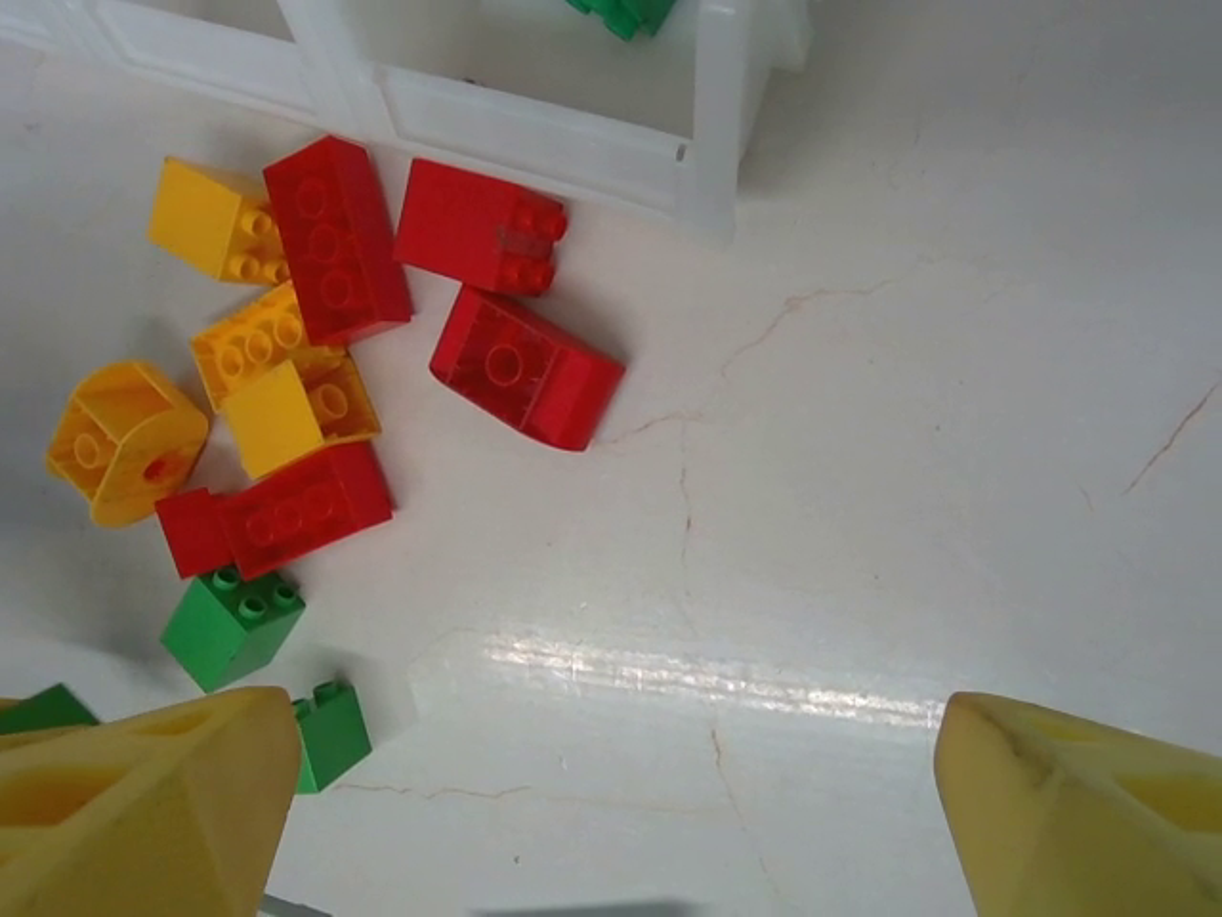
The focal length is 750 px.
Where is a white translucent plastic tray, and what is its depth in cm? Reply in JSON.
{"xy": [652, 142], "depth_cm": 18.6}
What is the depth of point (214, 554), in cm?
29.1
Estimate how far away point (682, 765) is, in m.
0.256
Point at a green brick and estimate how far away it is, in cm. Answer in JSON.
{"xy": [226, 629], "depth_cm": 28.4}
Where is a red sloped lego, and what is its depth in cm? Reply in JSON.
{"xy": [329, 205], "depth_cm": 25.2}
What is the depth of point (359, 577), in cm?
29.6
